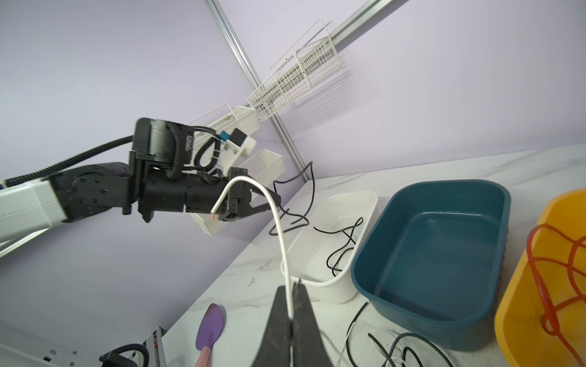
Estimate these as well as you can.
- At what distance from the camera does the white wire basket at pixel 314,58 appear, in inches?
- about 23.7 in
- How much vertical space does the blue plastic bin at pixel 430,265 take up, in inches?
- about 2.7 in
